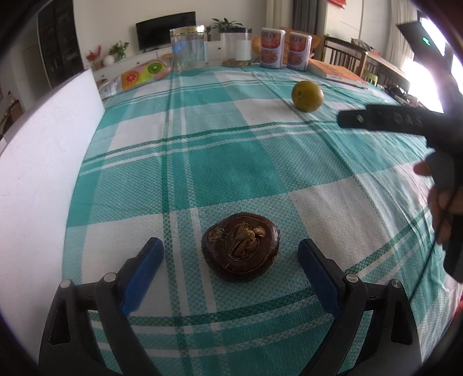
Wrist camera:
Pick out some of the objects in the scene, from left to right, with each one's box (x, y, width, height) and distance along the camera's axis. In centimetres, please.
1. white cabinet: [93, 41, 129, 40], 175.8 cm
2. clear glass jar: [170, 25, 38, 46], 30.9 cm
3. clear glass jar: [221, 27, 31, 40], 34.0 cm
4. white red can: [260, 28, 25, 41], 32.6 cm
5. orange book: [307, 59, 61, 29], 37.6 cm

